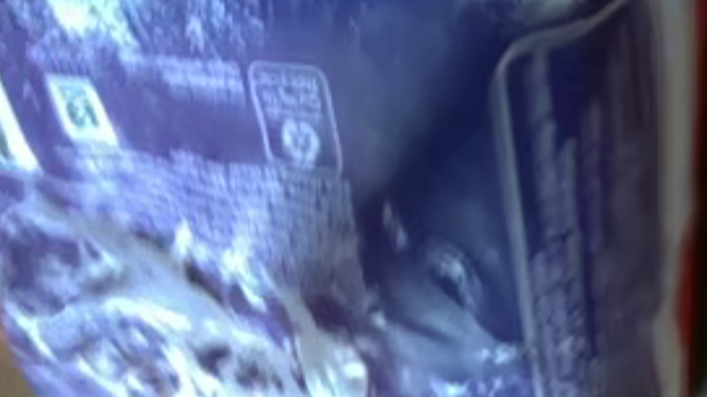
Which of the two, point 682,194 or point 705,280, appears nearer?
point 682,194

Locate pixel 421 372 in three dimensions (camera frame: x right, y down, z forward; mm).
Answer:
(8, 19, 94)

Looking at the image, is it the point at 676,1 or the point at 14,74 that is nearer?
the point at 676,1

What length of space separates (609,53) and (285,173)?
35 millimetres

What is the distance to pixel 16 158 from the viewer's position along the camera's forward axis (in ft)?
0.381

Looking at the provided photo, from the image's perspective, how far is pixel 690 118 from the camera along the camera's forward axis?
87 mm

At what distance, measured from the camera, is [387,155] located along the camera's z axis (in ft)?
0.262

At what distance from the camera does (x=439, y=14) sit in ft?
0.236

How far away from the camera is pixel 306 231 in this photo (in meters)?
0.091

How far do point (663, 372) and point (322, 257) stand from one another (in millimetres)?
44

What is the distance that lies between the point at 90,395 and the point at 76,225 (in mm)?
38

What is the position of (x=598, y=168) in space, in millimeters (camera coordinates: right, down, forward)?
(23, -3, 78)

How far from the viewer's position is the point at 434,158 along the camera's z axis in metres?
0.078

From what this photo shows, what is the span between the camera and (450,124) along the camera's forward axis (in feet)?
0.248

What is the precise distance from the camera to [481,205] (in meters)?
0.079

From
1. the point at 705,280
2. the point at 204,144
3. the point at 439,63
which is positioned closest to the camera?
the point at 439,63

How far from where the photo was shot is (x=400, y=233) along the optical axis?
8.4 cm

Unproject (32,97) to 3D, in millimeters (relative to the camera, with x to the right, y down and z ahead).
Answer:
(-38, -12, 107)

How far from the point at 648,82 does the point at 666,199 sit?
0.59 inches

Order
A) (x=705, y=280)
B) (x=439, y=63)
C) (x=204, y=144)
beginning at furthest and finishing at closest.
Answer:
1. (x=705, y=280)
2. (x=204, y=144)
3. (x=439, y=63)

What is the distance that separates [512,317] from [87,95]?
0.179 feet

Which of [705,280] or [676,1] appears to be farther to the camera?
[705,280]

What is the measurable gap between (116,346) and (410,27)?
75 mm
